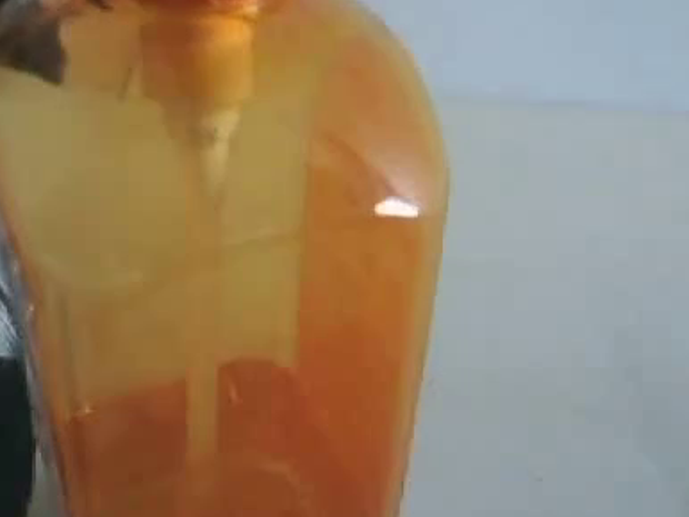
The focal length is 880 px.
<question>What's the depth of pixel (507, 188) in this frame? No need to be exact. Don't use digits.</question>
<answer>nineteen inches</answer>
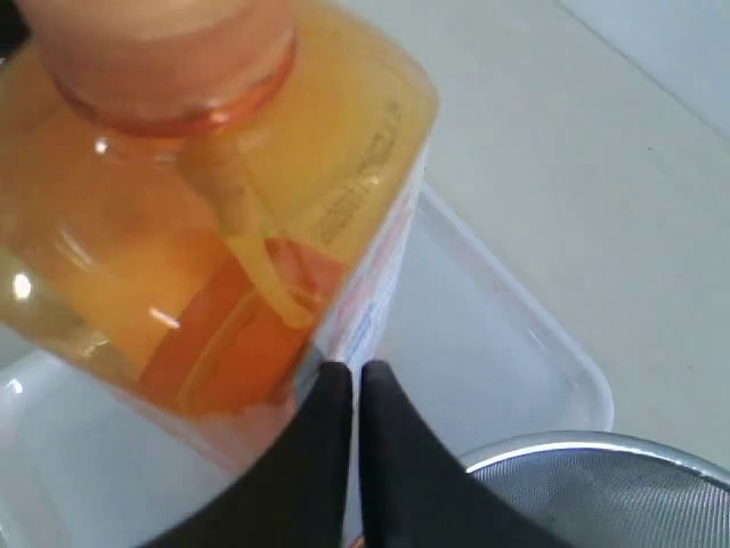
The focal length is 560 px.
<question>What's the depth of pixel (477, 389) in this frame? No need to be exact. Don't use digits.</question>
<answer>eleven inches</answer>
